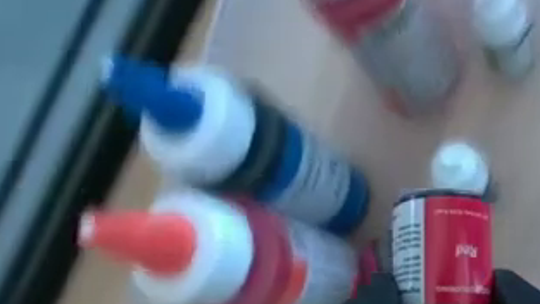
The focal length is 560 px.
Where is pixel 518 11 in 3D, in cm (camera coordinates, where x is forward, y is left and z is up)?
(18.0, -8.3, 4.8)

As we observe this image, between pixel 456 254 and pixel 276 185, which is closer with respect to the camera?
pixel 456 254

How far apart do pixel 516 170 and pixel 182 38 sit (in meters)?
0.183

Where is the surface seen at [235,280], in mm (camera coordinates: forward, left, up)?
(148, 9, -34)

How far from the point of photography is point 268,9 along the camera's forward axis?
282 millimetres

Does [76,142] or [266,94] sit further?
[76,142]

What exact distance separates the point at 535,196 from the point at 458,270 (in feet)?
0.402

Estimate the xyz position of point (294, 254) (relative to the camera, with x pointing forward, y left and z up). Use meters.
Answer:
(0.167, -0.008, -0.031)

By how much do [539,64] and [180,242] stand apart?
0.153 meters

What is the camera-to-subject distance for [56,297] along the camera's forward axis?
0.290 meters

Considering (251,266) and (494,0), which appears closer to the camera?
(251,266)

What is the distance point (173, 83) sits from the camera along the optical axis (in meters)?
0.149

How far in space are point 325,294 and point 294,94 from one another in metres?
0.107

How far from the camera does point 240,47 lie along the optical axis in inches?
11.15

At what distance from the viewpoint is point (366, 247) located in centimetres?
21.5

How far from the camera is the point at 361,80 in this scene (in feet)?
0.798

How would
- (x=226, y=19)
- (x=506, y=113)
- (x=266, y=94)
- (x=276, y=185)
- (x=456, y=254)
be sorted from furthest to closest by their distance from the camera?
1. (x=226, y=19)
2. (x=266, y=94)
3. (x=506, y=113)
4. (x=276, y=185)
5. (x=456, y=254)

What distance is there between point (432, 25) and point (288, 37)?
93mm

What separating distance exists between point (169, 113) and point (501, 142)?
12.6 cm

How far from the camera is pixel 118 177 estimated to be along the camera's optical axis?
296 millimetres

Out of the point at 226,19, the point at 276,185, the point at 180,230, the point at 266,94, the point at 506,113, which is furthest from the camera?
the point at 226,19

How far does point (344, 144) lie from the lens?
0.782 ft

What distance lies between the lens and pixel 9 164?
1.325 metres
